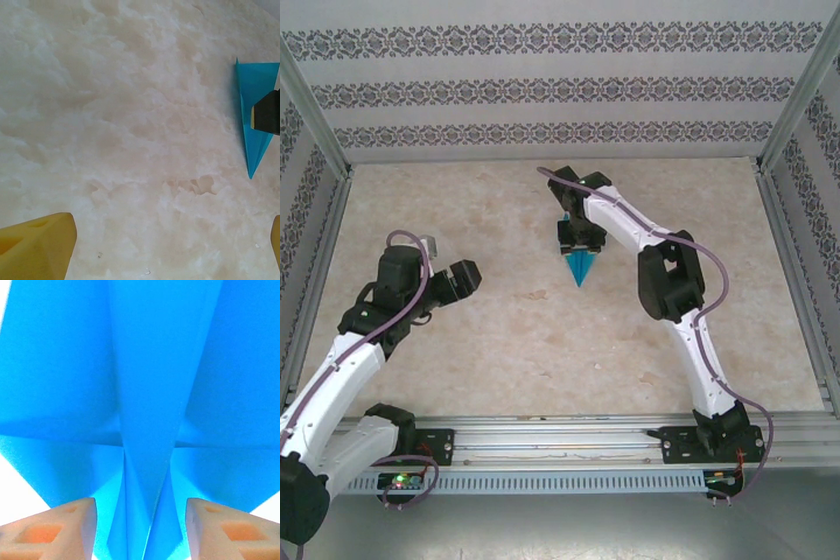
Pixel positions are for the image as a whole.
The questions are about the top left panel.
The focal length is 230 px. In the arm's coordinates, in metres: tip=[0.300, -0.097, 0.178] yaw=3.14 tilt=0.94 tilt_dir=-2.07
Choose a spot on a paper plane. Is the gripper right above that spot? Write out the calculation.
Paper plane: pixel (247, 96)
Where the gripper would land: (82, 222)
Gap right in the picture ≈ 0.236 m
Gap up in the picture ≈ 0.201 m
Picture right, in the arm's axes = (cos(yaw), sin(yaw)) = (cos(3.14), sin(3.14)) = (-1.000, 0.002)
Picture up, in the arm's axes = (-sin(yaw), cos(yaw)) = (-0.002, -1.000)
Move = gap right × picture right + gap up × picture up = 0.236 × (-1.000, 0.002) + 0.201 × (-0.002, -1.000) = (-0.236, -0.201) m
Goal = tip + move = (0.300, -0.097) + (-0.236, -0.201) = (0.064, -0.298) m
Length of the move = √((-0.236)² + (-0.201)²) = 0.310 m
Lined up (within 0.02 m)? 0.310 ≥ 0.02, so no
